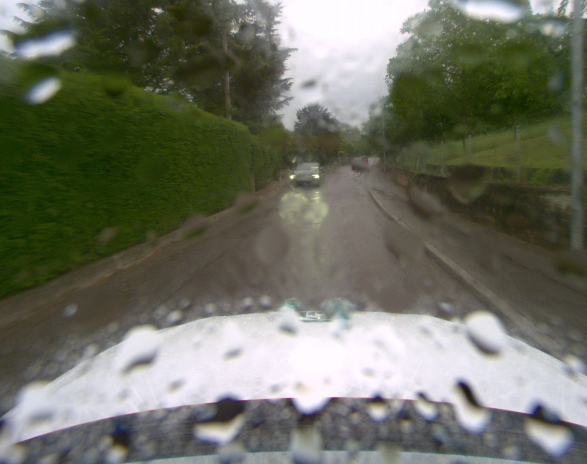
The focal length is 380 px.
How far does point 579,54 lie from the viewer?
4310 mm

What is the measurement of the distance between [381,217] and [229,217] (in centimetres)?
439

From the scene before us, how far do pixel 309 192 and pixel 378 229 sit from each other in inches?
414

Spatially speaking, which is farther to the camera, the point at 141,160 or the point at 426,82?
the point at 426,82

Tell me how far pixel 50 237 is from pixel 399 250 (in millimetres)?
5301

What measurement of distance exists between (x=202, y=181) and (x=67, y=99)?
4823 millimetres

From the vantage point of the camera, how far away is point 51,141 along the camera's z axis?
4301 millimetres

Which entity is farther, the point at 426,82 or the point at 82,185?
the point at 426,82

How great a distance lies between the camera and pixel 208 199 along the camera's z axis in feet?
31.8

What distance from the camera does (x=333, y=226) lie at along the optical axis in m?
9.48

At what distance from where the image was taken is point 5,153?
12.4 ft

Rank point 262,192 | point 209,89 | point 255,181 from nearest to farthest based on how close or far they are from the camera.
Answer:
point 255,181 → point 262,192 → point 209,89

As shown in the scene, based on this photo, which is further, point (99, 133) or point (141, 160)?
point (141, 160)

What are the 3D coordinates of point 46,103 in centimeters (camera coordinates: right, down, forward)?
(-274, -142, 414)

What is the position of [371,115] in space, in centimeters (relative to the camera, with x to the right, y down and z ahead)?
(811, -1179, 3712)

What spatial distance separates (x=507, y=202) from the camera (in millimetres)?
7072

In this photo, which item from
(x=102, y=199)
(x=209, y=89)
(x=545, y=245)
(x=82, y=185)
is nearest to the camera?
(x=82, y=185)

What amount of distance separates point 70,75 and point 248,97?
17855 millimetres

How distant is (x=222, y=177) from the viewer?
10.7 metres

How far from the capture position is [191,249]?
24.4ft

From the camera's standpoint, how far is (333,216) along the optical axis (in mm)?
11269

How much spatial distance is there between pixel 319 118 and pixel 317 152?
947 centimetres

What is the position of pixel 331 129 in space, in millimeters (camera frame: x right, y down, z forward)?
(4693, -12425, 44688)
